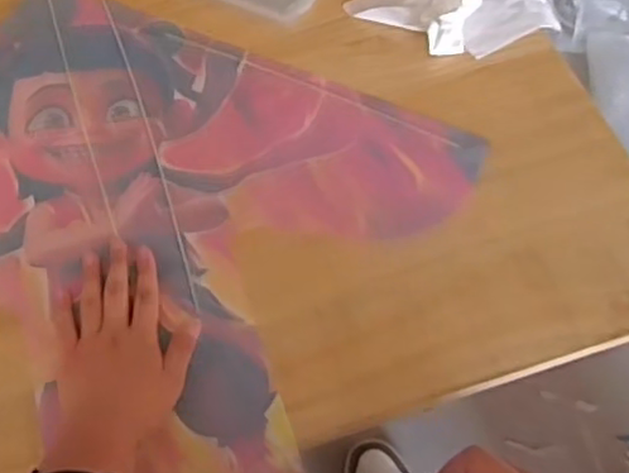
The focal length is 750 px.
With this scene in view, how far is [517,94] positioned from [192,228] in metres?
0.357

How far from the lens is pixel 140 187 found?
70.7 centimetres

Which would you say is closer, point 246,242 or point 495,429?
point 246,242

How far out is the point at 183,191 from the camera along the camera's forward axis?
708 millimetres

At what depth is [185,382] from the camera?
1.981ft

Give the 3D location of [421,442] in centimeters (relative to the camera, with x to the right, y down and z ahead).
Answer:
(14.6, 29.1, 110.4)

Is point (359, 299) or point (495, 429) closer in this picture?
point (359, 299)

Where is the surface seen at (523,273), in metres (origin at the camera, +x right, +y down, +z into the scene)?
(0.185, 0.033, 0.714)

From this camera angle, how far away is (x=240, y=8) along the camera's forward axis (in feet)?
2.663

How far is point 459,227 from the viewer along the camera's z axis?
71.1 cm

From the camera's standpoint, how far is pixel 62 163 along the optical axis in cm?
71.2

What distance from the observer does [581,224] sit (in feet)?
2.388

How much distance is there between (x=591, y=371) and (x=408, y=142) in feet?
1.945

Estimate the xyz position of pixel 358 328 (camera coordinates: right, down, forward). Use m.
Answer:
(0.035, 0.080, 0.669)

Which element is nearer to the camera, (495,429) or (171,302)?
(171,302)

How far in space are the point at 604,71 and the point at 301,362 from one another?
1010 mm

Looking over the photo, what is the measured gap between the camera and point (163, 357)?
614 mm

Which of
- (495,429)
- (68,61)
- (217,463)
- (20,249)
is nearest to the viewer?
(217,463)

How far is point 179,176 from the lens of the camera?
0.716 m

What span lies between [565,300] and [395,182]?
18.0 cm

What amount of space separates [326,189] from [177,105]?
0.575ft

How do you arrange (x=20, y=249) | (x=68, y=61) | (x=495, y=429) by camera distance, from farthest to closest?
(x=495, y=429), (x=68, y=61), (x=20, y=249)

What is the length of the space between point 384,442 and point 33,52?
0.726 m
